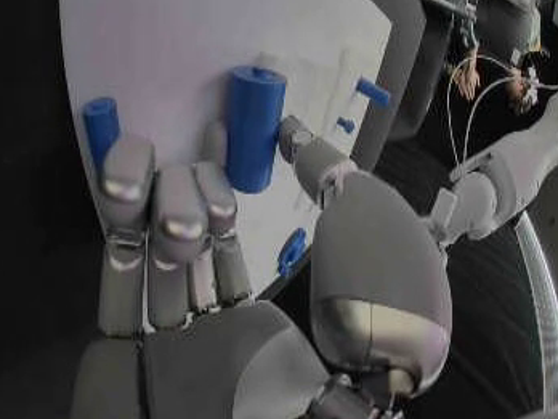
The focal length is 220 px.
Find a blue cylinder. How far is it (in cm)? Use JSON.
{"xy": [255, 95], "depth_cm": 11.4}
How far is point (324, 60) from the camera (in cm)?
18.5
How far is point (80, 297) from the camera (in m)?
0.116
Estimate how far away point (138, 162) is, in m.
0.072
